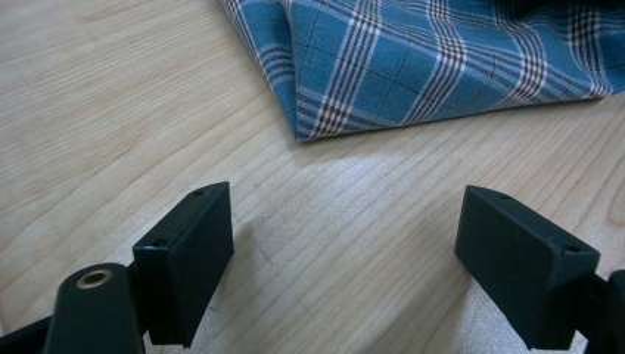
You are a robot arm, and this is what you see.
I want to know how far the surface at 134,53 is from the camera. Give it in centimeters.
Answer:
15.0 cm.
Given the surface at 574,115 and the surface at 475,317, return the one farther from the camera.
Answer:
The surface at 574,115.
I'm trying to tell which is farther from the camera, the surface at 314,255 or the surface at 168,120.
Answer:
The surface at 168,120.
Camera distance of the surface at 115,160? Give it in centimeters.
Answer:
12.1 cm.
